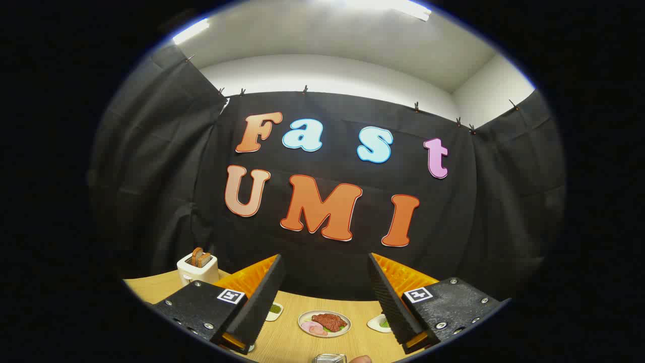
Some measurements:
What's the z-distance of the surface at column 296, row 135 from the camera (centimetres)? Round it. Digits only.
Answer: 89
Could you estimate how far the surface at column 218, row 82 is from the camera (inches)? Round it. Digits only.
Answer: 45
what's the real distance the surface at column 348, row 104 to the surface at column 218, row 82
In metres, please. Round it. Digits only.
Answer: 1.56
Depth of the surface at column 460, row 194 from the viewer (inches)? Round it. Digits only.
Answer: 28
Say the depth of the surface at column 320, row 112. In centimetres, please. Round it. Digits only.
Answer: 89
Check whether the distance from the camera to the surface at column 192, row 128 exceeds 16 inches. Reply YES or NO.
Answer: YES
